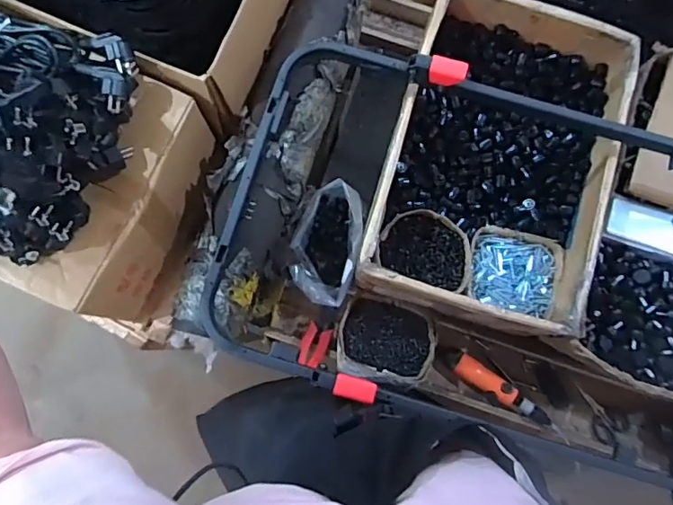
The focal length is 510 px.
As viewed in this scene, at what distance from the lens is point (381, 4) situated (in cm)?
107.8

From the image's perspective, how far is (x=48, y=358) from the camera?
5.077ft

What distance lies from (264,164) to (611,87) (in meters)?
0.63

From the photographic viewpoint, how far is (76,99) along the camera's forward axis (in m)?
0.65

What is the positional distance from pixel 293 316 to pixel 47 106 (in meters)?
0.52

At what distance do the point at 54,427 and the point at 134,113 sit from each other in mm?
1259

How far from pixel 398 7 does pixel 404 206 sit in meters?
0.48

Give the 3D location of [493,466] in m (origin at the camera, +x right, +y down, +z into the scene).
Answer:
(0.131, 0.178, 0.418)

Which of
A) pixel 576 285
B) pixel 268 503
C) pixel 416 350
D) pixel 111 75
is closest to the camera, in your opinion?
pixel 268 503

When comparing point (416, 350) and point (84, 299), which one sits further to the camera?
point (416, 350)

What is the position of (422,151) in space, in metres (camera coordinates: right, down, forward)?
(0.154, -0.180, 0.897)

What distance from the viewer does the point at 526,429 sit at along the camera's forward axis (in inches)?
34.51

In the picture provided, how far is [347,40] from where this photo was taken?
32.57 inches

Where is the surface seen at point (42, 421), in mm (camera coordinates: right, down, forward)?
(-886, 511, 1536)

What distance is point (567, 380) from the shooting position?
0.93 metres

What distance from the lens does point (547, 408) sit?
0.93m

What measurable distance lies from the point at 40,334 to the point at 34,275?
3.305 feet

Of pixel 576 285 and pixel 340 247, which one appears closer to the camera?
pixel 576 285

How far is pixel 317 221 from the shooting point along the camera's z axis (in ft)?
3.06

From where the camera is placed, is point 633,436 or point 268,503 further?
point 633,436

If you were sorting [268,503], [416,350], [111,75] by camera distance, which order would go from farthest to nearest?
[416,350] → [111,75] → [268,503]

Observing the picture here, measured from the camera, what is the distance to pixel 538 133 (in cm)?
89.2

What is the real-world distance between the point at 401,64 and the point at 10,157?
532mm
